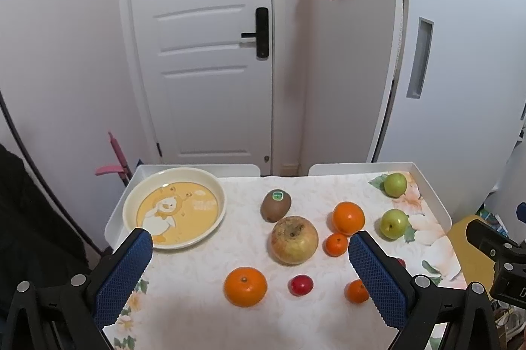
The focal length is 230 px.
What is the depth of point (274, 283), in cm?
30.2
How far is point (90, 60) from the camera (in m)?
0.75
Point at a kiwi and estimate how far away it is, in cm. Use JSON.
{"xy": [277, 201], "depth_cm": 39.0}
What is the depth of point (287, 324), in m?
0.25
